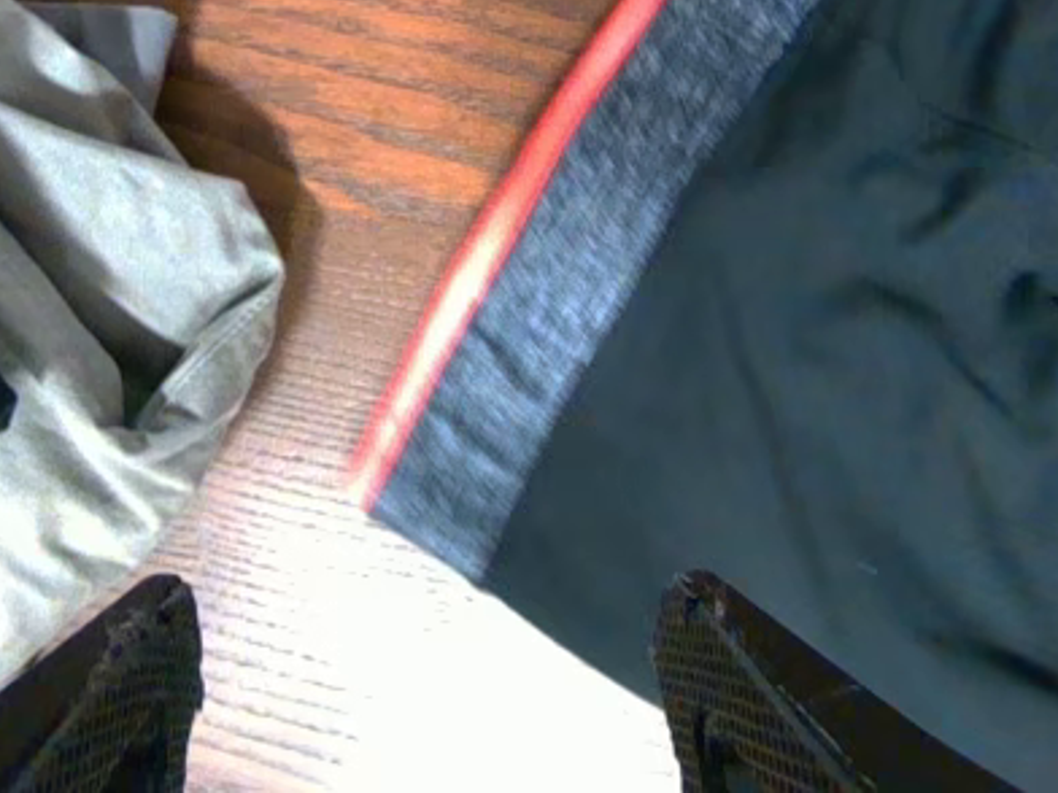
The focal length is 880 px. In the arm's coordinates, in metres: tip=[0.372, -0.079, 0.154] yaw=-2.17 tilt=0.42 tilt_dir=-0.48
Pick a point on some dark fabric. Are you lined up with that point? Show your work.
Dark fabric: pixel (924, 416)
Going straight down, the gripper lands at: (455, 403)
Gap right in the image ≈ 0.134 m
Gap up in the image ≈ -0.001 m
Image right, in the arm's axes = (cos(yaw), sin(yaw)) = (cos(-2.17), sin(-2.17)) = (-0.564, -0.826)
Image up, in the arm's axes = (-sin(yaw), cos(yaw)) = (0.826, -0.564)
Move = gap right × image right + gap up × image up = 0.134 × (-0.564, -0.826) + (-0.001) × (0.826, -0.564) = (-0.076, -0.110) m
Goal = tip + move = (0.372, -0.079) + (-0.076, -0.110) = (0.296, -0.189) m
Length of the move = √((-0.076)² + (-0.110)²) = 0.134 m
Lined up (within 0.02 m)? 0.134 ≥ 0.02, so no
